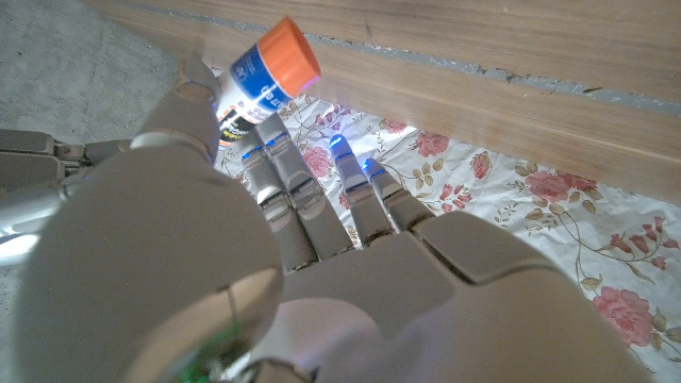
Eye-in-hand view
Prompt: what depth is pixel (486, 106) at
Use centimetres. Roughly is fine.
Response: 29

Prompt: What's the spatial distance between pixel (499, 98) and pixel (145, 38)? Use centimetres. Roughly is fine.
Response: 87

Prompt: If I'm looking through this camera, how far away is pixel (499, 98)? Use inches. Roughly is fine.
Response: 10

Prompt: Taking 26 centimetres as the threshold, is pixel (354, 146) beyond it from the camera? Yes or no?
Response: Yes

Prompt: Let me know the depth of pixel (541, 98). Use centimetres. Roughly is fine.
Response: 23

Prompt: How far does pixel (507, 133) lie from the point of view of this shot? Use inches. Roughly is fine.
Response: 13

